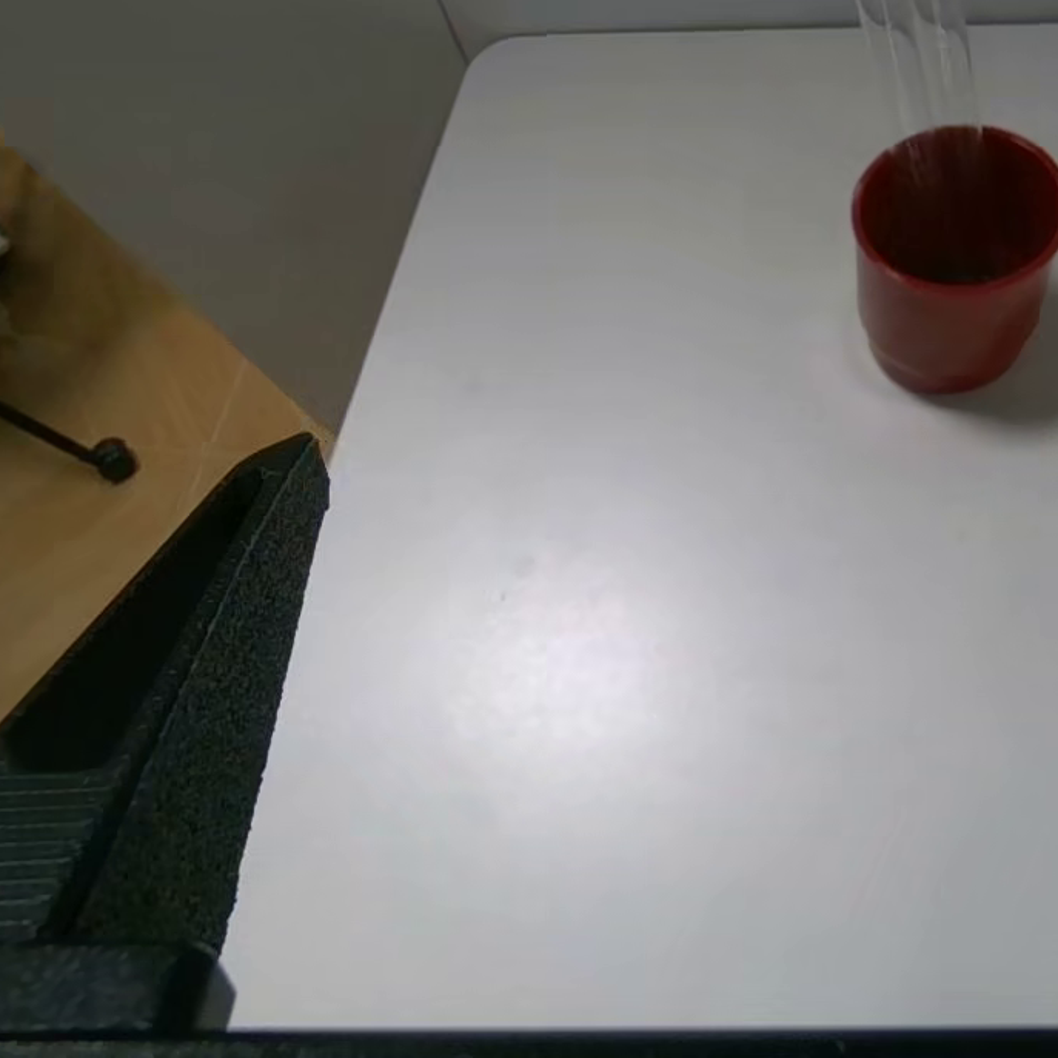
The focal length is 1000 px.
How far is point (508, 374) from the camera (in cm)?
51.1
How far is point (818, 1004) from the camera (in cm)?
36.6
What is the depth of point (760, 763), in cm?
40.6
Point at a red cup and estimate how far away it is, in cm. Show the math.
Location: (963, 193)
Edges: (956, 126), (973, 387)
Size in the image = sqrt((973 - 956)^2 + (387 - 126)^2) = 262 px
True size: about 11.0 cm
Depth = focal length * true size / size in the image = 1000 * 11.0 / 262 = 42.0 cm
